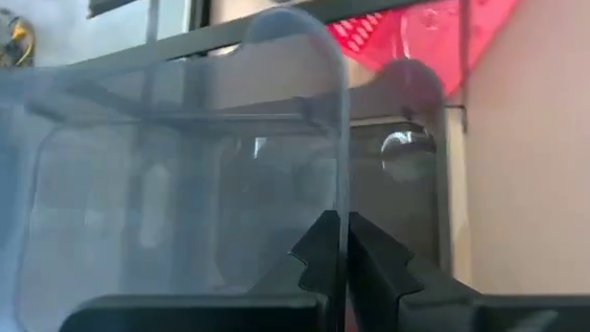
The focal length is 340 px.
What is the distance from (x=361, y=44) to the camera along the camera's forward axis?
29.8 cm

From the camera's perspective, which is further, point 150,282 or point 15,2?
point 15,2

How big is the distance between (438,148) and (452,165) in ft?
0.055

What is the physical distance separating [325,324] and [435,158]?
0.243 m

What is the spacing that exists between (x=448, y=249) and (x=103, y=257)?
0.235 metres

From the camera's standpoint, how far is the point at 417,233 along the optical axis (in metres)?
0.255

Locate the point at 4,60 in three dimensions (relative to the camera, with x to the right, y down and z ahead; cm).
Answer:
(-187.6, -68.6, 226.2)

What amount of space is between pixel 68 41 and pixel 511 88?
2.401 m

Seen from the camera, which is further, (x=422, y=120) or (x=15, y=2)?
(x=15, y=2)

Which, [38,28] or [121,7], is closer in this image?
[121,7]

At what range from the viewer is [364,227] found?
3.56 inches

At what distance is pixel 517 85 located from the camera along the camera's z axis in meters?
0.242

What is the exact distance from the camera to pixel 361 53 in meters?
0.297

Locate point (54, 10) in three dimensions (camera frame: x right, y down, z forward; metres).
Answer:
(-1.467, -0.949, 2.121)

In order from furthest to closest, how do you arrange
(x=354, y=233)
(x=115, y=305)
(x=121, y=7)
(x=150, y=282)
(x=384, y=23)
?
1. (x=121, y=7)
2. (x=384, y=23)
3. (x=150, y=282)
4. (x=354, y=233)
5. (x=115, y=305)

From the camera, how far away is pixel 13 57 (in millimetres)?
2231

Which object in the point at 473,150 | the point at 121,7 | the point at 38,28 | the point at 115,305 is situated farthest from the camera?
the point at 38,28

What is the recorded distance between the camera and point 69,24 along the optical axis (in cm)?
203.2

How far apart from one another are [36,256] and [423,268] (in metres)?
0.252

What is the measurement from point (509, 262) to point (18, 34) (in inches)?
114.98

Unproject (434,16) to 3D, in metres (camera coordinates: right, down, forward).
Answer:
(0.117, -0.125, 0.275)

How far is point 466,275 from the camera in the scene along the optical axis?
239mm

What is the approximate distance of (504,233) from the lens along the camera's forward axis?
23.4 centimetres
